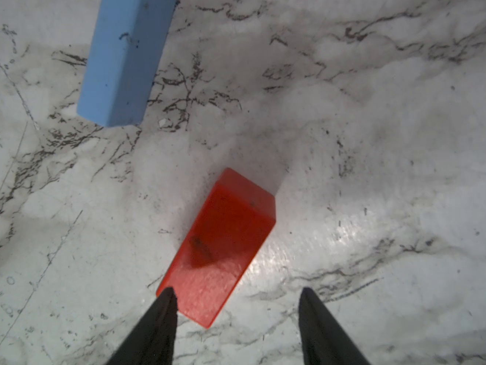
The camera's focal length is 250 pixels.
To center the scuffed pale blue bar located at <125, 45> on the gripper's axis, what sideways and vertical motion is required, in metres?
left by 0.042 metres / up by 0.082 metres
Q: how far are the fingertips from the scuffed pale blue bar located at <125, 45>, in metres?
0.101 metres
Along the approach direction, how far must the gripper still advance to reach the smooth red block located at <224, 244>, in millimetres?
16 millimetres
